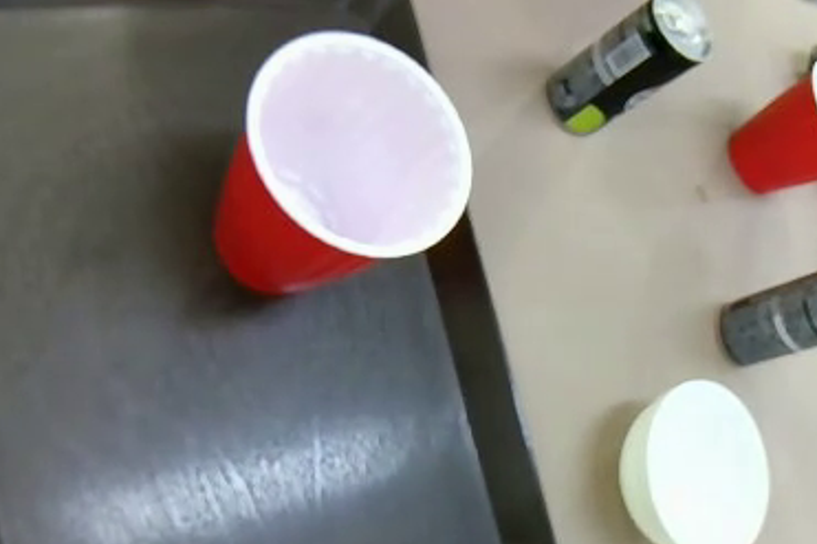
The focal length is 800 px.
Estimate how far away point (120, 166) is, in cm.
35.6
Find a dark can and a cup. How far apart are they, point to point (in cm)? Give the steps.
Dark can: at (659, 40), depth ≈ 45.6 cm
Cup: at (351, 161), depth ≈ 37.1 cm
Difference across the image ≈ 19.7 cm
Depth difference = 45.6 - 37.1 = 8.5 cm
Straight-line distance = sqrt(difference across the image^2 + depth difference^2) = sqrt(19.7^2 + 8.5^2) = 21.5 cm
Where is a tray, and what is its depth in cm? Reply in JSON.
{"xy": [219, 485], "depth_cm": 36.0}
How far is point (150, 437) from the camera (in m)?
0.344
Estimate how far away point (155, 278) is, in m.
0.359
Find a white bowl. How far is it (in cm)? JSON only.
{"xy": [694, 474], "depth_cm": 50.1}
